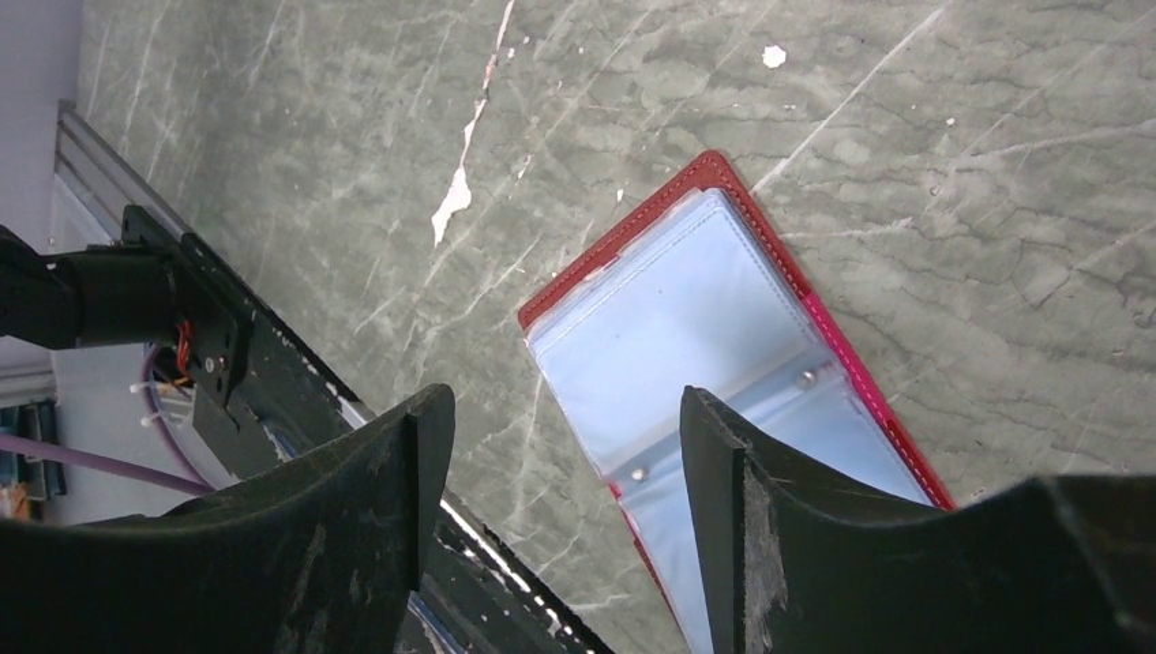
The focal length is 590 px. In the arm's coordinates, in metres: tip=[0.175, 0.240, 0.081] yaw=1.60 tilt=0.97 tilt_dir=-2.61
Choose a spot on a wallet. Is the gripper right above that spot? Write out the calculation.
Wallet: pixel (685, 307)
Going straight down, the gripper lands at: (677, 371)
Error right in the picture ≈ 0.003 m
Error up in the picture ≈ 0.022 m
Picture right, in the arm's axes = (cos(yaw), sin(yaw)) = (cos(1.60), sin(1.60)) = (-0.029, 1.000)
Picture up, in the arm's axes = (-sin(yaw), cos(yaw)) = (-1.000, -0.029)
Move = error right × picture right + error up × picture up = 0.003 × (-0.029, 1.000) + 0.022 × (-1.000, -0.029) = (-0.022, 0.002) m
Target = tip + move = (0.175, 0.240) + (-0.022, 0.002) = (0.153, 0.242) m
Distance to move = √((-0.022)² + 0.002²) = 0.022 m
Lined up (within 0.02 m)? 0.022 ≥ 0.02, so no
